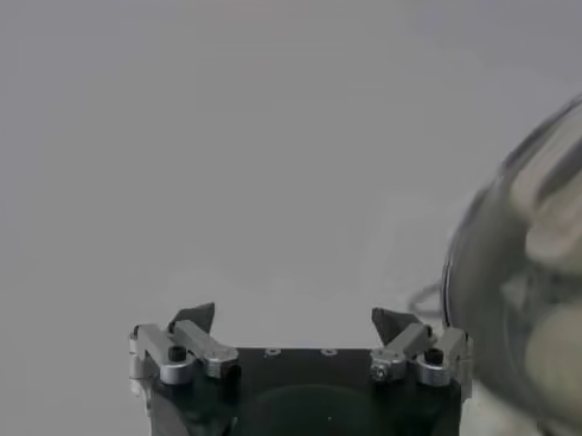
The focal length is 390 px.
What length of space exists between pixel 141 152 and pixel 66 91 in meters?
0.101

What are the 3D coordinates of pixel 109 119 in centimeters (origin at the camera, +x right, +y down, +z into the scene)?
(-19.4, -10.6, 40.8)

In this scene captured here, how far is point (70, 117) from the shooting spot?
15.98 inches

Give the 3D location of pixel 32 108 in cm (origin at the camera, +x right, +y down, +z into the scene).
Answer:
(-27.8, -11.8, 40.5)

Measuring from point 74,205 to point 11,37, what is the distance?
188mm

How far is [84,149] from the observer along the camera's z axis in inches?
16.13

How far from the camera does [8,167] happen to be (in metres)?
0.408

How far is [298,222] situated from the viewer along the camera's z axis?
1.388 feet

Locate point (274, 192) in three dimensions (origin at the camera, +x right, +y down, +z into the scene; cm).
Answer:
(-1.8, -2.7, 42.0)

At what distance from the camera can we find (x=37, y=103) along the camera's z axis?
403 millimetres

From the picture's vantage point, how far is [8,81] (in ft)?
1.313

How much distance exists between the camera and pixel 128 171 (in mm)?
414

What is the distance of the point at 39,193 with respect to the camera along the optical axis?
41.3cm

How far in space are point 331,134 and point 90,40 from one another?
0.272 meters

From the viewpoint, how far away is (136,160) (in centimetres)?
41.3

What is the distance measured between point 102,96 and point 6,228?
0.181 metres
